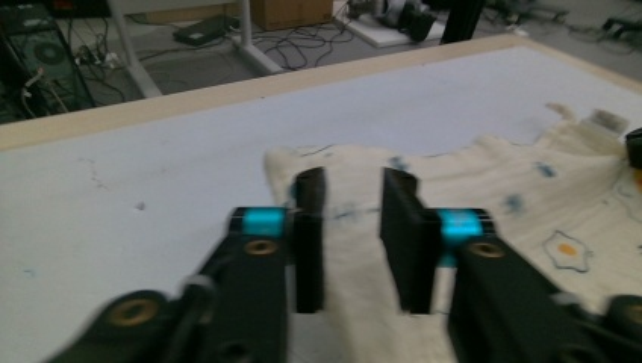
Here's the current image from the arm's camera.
The distance between the lens and the point at [115, 44] is 6.0 feet.
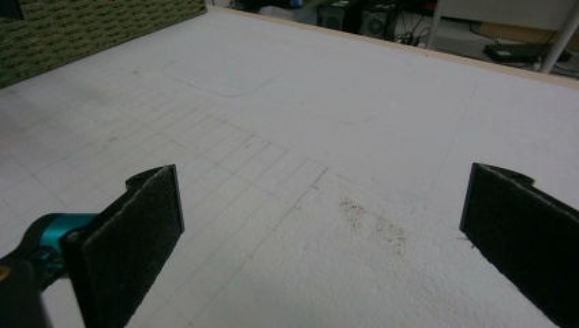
The distance between the lens and the point at [362, 250] is 0.6 feet.
